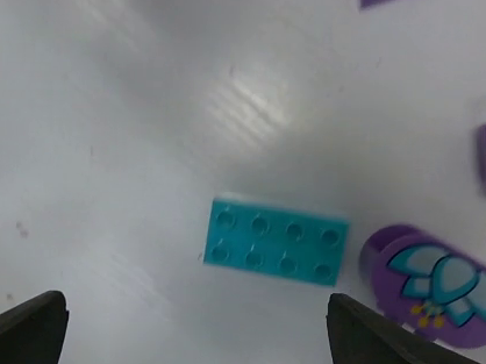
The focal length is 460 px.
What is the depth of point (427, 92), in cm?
20.6
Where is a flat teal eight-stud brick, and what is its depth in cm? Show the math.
Pixel: (277, 240)
Edge pixels: (208, 230), (343, 254)
Span in the image = sqrt((343 - 208)^2 + (254 - 230)^2) = 137 px
Real span ≈ 6.3 cm
Distance from the camera = focal length * real span / span in the image = 460 * 6.3 / 137 = 21.2 cm
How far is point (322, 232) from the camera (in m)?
0.204
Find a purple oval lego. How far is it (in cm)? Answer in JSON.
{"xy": [441, 285], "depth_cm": 19.2}
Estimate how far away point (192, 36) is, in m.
0.215
